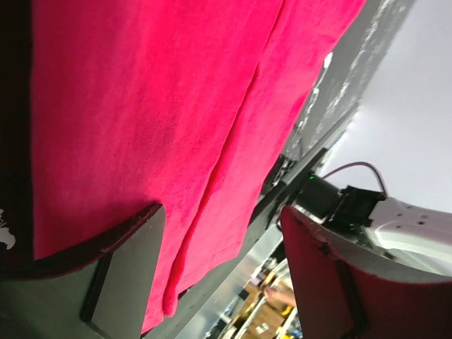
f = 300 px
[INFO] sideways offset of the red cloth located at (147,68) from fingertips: left 0.02 meters
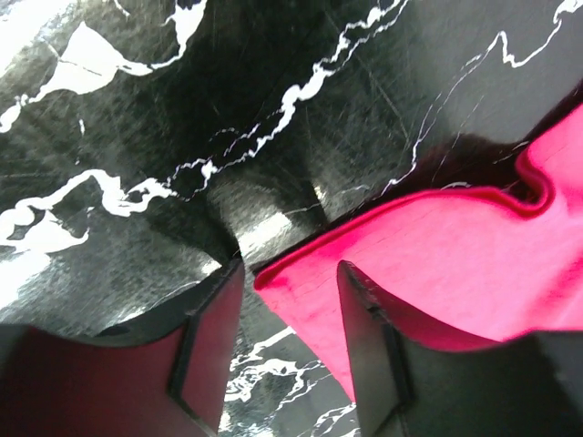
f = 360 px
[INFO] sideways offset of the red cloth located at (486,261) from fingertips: right 0.11 meters
